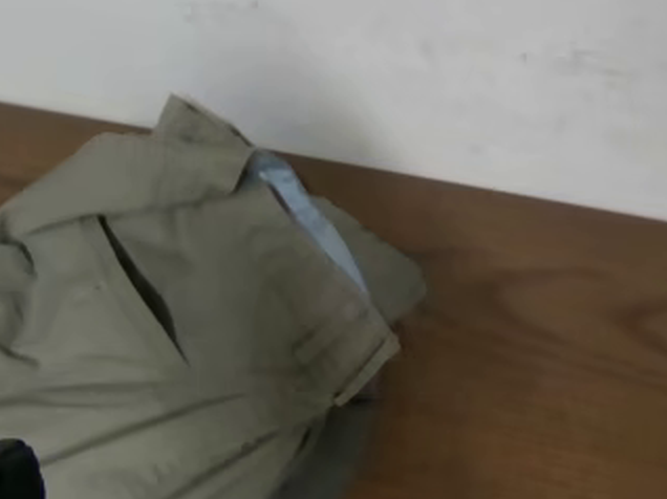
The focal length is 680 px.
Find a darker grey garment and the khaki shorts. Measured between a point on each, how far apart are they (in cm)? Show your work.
Darker grey garment: at (326, 483), depth ≈ 41.2 cm
Khaki shorts: at (152, 338), depth ≈ 39.0 cm
Offset in the image plane ≈ 13.4 cm
Depth offset = 41.2 - 39.0 = 2.2 cm
Straight-line distance = sqrt(offset in the image plane^2 + depth offset^2) = sqrt(13.4^2 + 2.2^2) = 13.6 cm
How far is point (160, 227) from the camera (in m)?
0.45
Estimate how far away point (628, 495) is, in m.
0.45
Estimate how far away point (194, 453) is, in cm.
35.3
